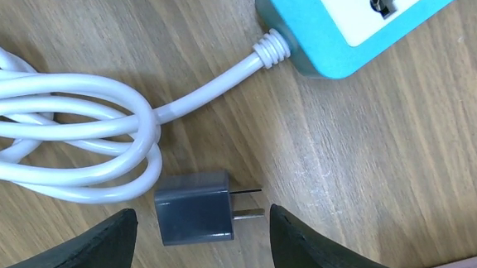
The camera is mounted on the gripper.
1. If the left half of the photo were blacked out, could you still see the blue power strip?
yes
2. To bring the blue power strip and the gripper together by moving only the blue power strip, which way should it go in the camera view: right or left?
left
